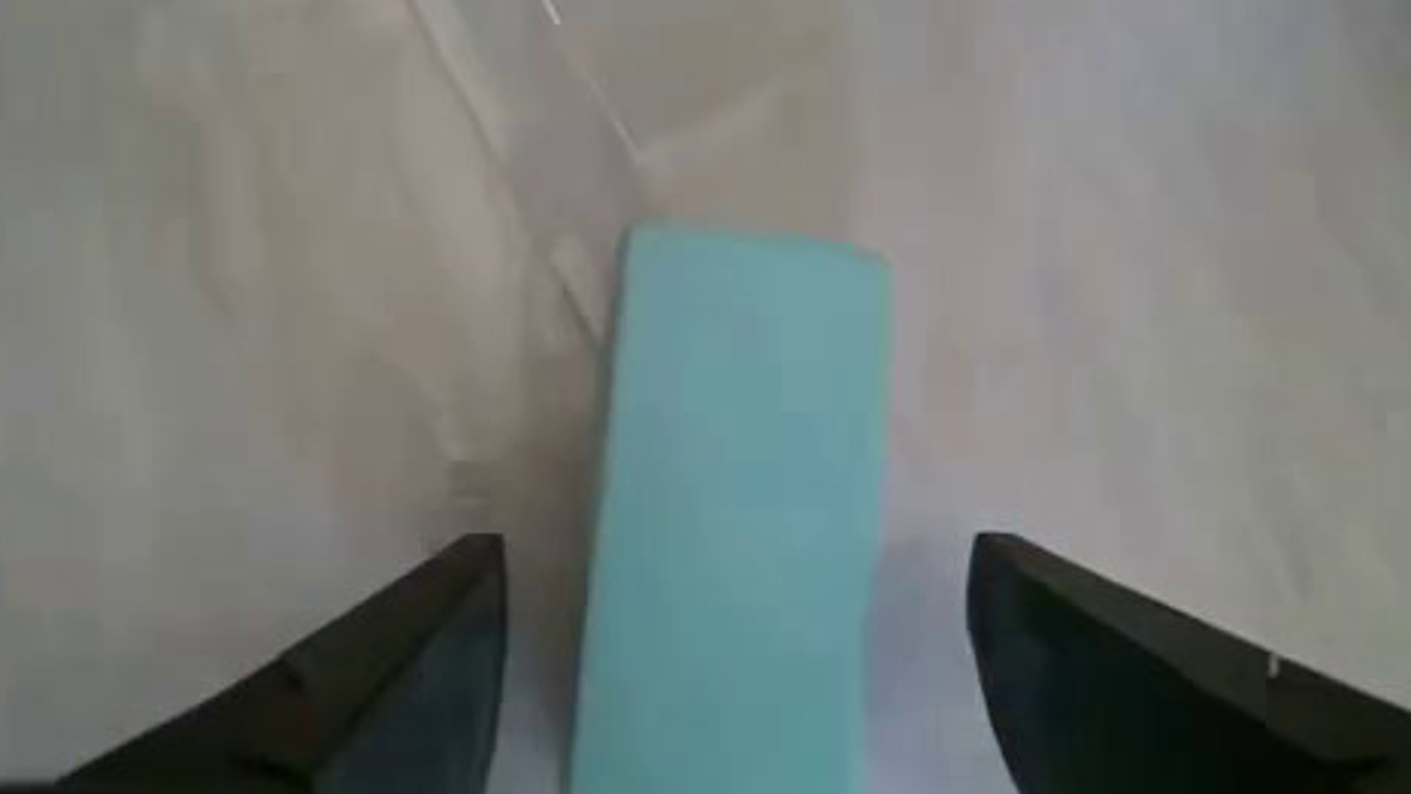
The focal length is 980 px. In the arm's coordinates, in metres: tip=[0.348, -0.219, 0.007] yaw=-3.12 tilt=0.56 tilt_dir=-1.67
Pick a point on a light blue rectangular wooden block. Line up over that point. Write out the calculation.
Light blue rectangular wooden block: at (734, 519)
Spot straight below the gripper: (728, 590)
Error right in the picture ~ -0.001 m
Error up in the picture ~ 0.007 m
Picture right, in the arm's axes = (cos(yaw), sin(yaw)) = (cos(-3.12), sin(-3.12)) = (-1.000, -0.022)
Picture up, in the arm's axes = (-sin(yaw), cos(yaw)) = (0.022, -1.000)
Move = error right * picture right + error up * picture up = -0.001 * (-1.000, -0.022) + 0.007 * (0.022, -1.000) = (0.001, -0.007) m
New position = tip + move = (0.348, -0.219) + (0.001, -0.007) = (0.349, -0.226) m
Length of the move = sqrt(0.001**2 + (-0.007)**2) = 0.007 m
Lined up already (within 0.02 m)? 0.007 < 0.02, so yes
